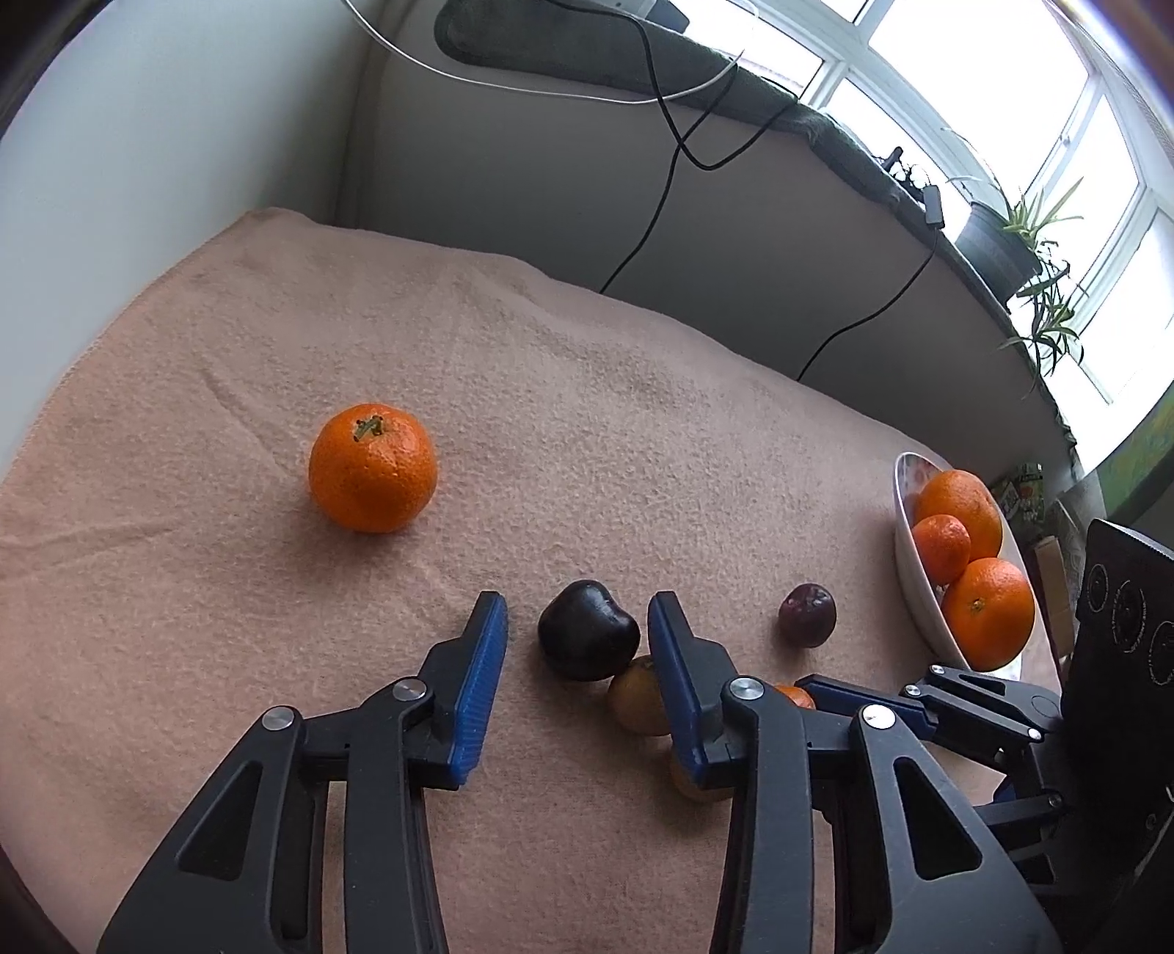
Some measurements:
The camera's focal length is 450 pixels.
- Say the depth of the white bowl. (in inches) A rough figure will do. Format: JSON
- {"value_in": 9}
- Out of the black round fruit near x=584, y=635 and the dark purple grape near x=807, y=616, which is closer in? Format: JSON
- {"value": "black round fruit"}
